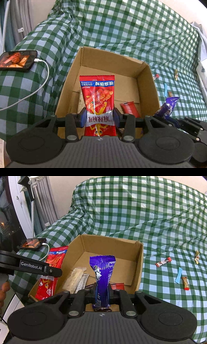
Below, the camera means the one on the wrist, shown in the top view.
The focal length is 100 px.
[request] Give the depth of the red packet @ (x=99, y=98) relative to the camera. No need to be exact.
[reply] 154 mm
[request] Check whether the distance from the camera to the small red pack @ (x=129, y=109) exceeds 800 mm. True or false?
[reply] false
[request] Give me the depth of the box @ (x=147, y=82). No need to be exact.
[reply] 346 mm
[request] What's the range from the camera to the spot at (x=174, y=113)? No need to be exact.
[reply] 394 mm
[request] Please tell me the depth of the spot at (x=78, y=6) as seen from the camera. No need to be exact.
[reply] 413 mm
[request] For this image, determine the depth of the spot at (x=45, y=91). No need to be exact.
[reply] 281 mm
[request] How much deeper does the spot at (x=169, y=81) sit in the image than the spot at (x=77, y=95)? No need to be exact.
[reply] 197 mm
